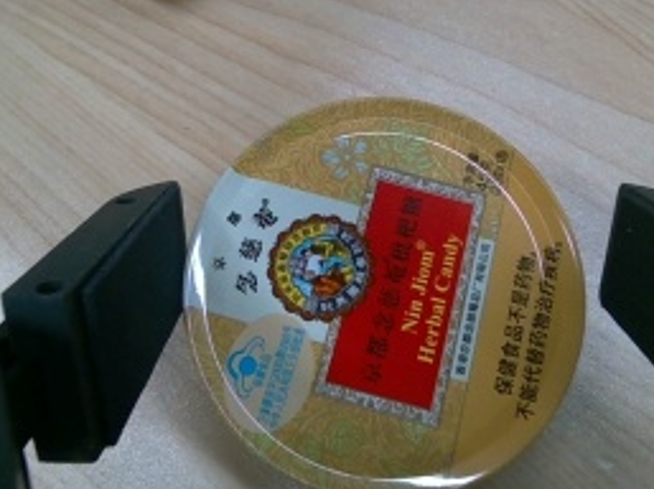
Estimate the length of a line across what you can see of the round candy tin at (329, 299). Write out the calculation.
True size ≈ 6.7 cm
Opposite edges: (187, 299), (584, 299)
Size in pixels = 584 − 187 = 397 px
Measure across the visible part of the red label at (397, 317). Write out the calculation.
True size ≈ 3.6 cm
Opposite edges: (377, 396), (430, 194)
Size in pixels = √((430 − 377)² + (396 − 194)²) = 209 px
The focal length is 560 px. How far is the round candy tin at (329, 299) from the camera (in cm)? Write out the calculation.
Depth = focal length × true size / size in pixels = 560 × 6.7 / 397 = 9.5 cm
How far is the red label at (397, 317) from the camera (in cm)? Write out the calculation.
Depth = focal length × true size / size in pixels = 560 × 3.6 / 209 = 9.6 cm
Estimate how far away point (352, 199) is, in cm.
10.1
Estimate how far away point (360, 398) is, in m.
0.09
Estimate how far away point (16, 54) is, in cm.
13.2
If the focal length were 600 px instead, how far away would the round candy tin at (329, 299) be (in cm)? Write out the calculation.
Depth = focal length × true size / size in pixels = 600 × 6.7 / 397 = 10.1 cm
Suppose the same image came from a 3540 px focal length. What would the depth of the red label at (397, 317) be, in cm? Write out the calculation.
Depth = focal length × true size / size in pixels = 3540 × 3.6 / 209 = 61.0 cm
